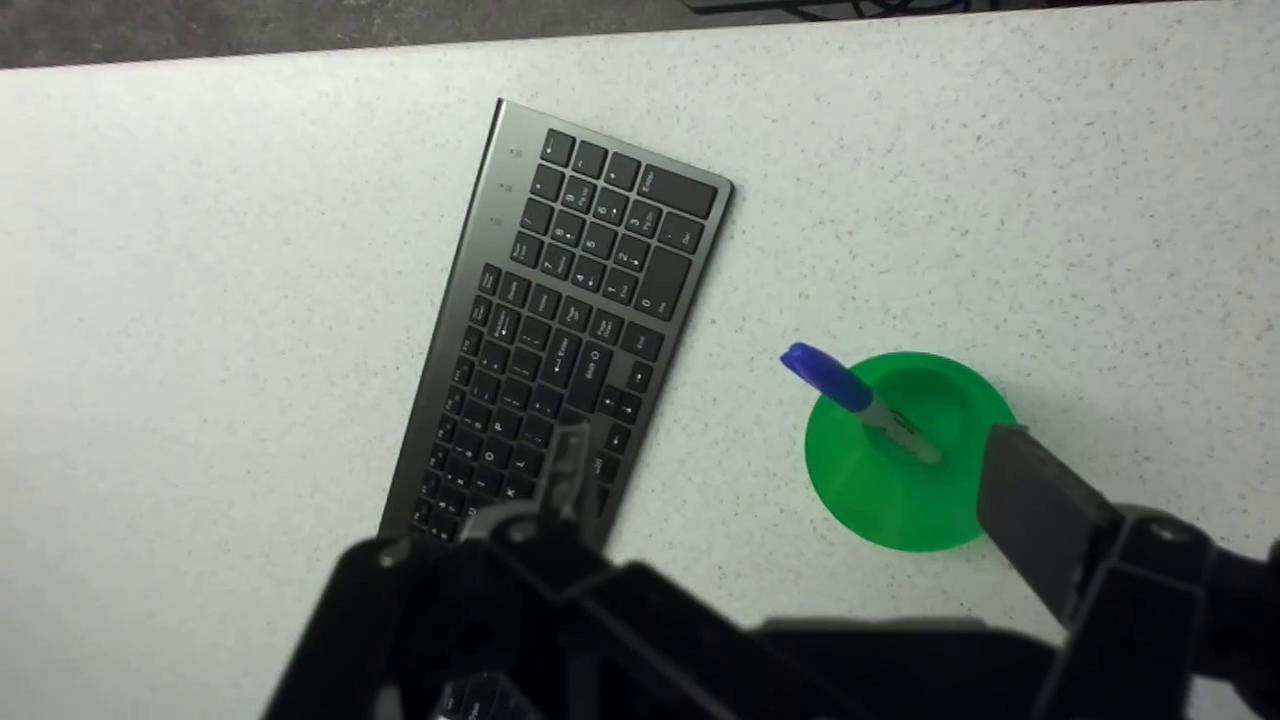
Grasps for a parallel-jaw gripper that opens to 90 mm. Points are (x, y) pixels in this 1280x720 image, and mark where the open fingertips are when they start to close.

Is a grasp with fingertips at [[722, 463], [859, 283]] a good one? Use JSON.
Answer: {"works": false, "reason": "off_balance"}

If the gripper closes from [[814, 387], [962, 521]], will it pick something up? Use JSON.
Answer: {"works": false, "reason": "finger_hits_object"}

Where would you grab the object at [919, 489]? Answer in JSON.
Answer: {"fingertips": [[791, 434], [990, 473]]}

